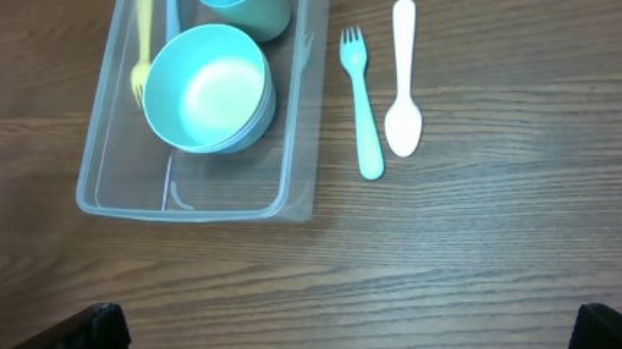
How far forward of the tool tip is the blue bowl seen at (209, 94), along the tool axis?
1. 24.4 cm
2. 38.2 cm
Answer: 2.
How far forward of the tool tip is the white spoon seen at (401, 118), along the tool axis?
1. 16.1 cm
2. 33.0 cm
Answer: 2.
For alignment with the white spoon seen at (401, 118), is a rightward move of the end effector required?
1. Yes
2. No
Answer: 1.
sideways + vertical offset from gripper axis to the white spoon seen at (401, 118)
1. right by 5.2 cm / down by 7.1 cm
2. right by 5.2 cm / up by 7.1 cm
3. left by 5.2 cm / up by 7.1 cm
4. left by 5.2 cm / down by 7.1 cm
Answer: 1.
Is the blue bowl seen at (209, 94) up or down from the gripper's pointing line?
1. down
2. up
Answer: 1.
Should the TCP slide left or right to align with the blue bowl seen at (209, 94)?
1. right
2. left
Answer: 2.
